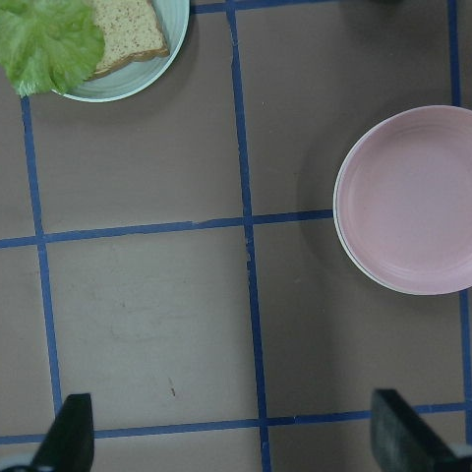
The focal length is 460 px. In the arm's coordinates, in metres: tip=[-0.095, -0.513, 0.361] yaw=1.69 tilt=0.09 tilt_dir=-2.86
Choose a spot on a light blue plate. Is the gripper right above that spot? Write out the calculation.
Light blue plate: at (137, 76)
Going straight down, the gripper lands at: (211, 279)
Offset right in the image ≈ -0.079 m
Offset up in the image ≈ 0.232 m
Image right, in the arm's axes = (cos(yaw), sin(yaw)) = (cos(1.69), sin(1.69)) = (-0.119, 0.993)
Image up, in the arm's axes = (-sin(yaw), cos(yaw)) = (-0.993, -0.119)
Move = offset right × image right + offset up × image up = -0.079 × (-0.119, 0.993) + 0.232 × (-0.993, -0.119) = (-0.221, -0.106) m
Goal = tip + move = (-0.095, -0.513) + (-0.221, -0.106) = (-0.316, -0.619) m
Distance to move = √((-0.221)² + (-0.106)²) = 0.245 m
Lined up (within 0.02 m)? 0.245 ≥ 0.02, so no
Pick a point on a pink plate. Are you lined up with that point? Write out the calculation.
Pink plate: at (419, 202)
Going straight down, the gripper lands at: (211, 279)
Offset right in the image ≈ 0.235 m
Offset up in the image ≈ 0.086 m
Image right, in the arm's axes = (cos(yaw), sin(yaw)) = (cos(1.69), sin(1.69)) = (-0.119, 0.993)
Image up, in the arm's axes = (-sin(yaw), cos(yaw)) = (-0.993, -0.119)
Move = offset right × image right + offset up × image up = 0.235 × (-0.119, 0.993) + 0.086 × (-0.993, -0.119) = (-0.113, 0.223) m
Goal = tip + move = (-0.095, -0.513) + (-0.113, 0.223) = (-0.208, -0.290) m
Distance to move = √((-0.113)² + 0.223²) = 0.250 m
Lined up (within 0.02 m)? 0.250 ≥ 0.02, so no
